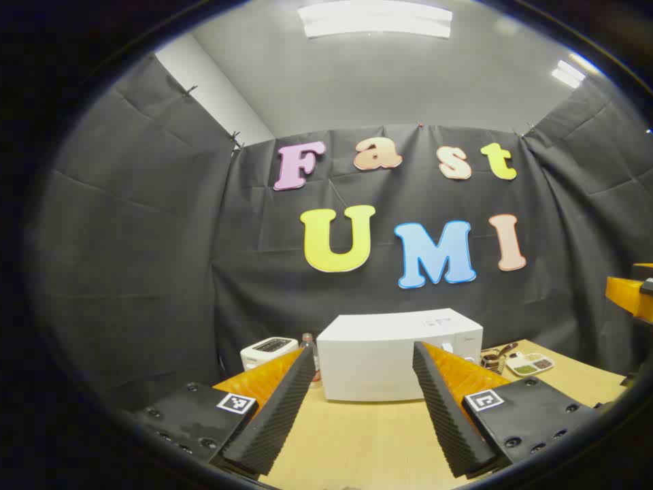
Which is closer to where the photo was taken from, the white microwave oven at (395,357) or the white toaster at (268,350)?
The white microwave oven
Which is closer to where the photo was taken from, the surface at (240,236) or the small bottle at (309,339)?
The small bottle at (309,339)
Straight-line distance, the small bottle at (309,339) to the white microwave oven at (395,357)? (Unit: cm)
~31.5 cm
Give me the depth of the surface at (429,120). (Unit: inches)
~77.0 in
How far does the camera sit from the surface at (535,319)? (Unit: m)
~0.644 m
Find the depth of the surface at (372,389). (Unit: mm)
~471 mm
